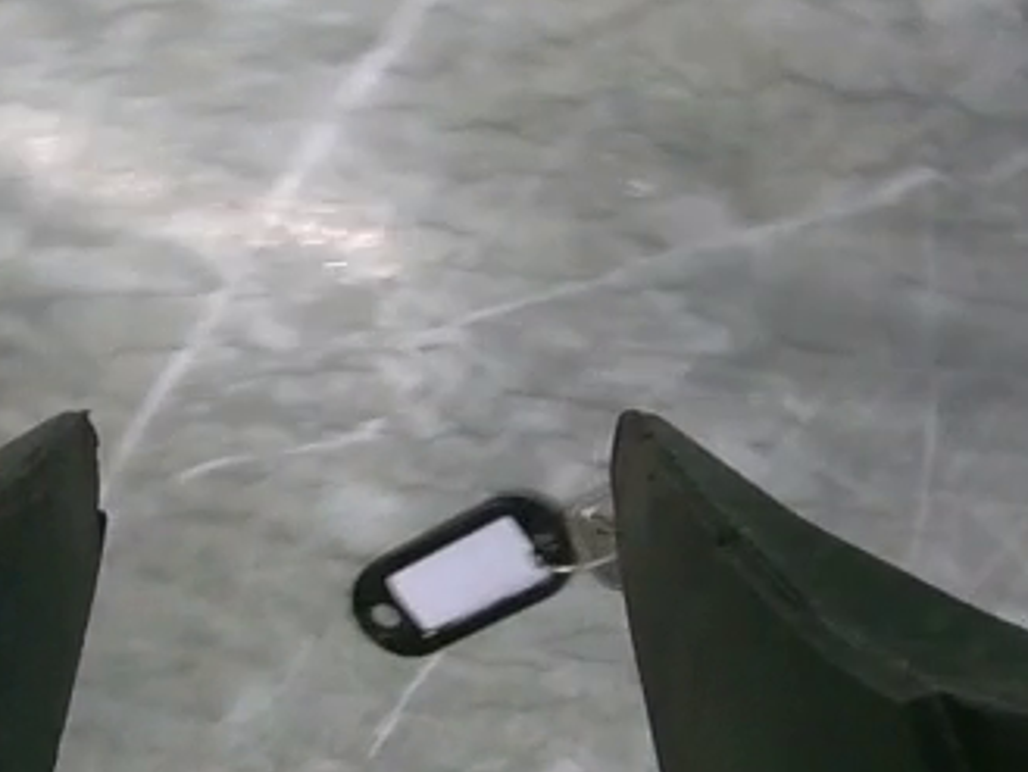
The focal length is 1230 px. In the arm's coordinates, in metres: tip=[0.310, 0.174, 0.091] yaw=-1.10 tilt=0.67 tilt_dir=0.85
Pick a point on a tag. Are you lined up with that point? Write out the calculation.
Tag: pixel (492, 561)
Going straight down, the gripper lands at: (489, 286)
Offset right in the picture ~ 0.002 m
Offset up in the picture ~ -0.054 m
Picture right, in the arm's axes = (cos(yaw), sin(yaw)) = (cos(-1.10), sin(-1.10)) = (0.454, -0.891)
Picture up, in the arm's axes = (-sin(yaw), cos(yaw)) = (0.891, 0.454)
Move = offset right * picture right + offset up * picture up = 0.002 * (0.454, -0.891) + (-0.054) * (0.891, 0.454) = (-0.047, -0.026) m
Goal = tip + move = (0.310, 0.174) + (-0.047, -0.026) = (0.263, 0.148) m
Length of the move = sqrt((-0.047)**2 + (-0.026)**2) = 0.054 m
Lined up (within 0.02 m)? 0.054 >= 0.02, so no
